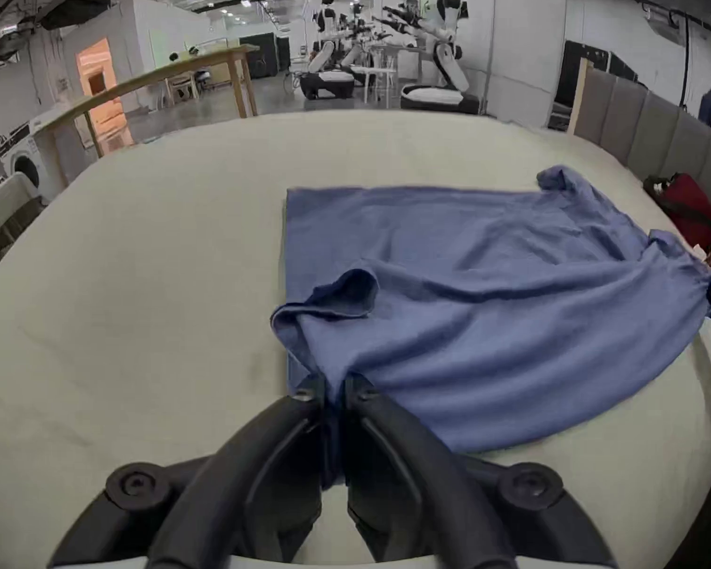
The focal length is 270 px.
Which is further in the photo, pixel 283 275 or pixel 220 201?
pixel 220 201

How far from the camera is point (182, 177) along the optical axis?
0.414 m

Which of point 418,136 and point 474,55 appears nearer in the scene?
point 418,136

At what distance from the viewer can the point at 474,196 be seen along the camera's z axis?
34.5cm

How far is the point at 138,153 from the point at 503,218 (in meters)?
0.970

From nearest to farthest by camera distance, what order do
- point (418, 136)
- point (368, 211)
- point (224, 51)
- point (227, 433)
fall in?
point (227, 433) → point (368, 211) → point (418, 136) → point (224, 51)

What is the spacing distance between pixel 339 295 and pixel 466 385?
0.109m

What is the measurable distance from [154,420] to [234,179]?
0.377 metres

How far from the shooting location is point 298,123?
62.6 centimetres

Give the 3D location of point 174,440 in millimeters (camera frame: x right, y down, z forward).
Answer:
(-124, 115, 142)

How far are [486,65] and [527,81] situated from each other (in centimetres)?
68.1

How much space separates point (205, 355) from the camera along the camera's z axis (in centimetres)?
19.0

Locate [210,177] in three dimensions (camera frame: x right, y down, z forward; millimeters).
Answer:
(-257, -188, 404)

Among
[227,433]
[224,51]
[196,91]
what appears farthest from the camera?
[196,91]

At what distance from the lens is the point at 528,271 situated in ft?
0.704

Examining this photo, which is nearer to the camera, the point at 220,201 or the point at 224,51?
the point at 220,201

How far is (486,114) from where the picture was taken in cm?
257.5

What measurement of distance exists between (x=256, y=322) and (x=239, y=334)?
0.018 m

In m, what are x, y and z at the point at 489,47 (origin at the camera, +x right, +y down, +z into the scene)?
(1.647, -2.643, 2.013)

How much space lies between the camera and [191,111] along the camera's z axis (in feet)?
11.201

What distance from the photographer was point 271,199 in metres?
0.347

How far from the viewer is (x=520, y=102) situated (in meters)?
2.035

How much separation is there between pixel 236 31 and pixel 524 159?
8.009 metres
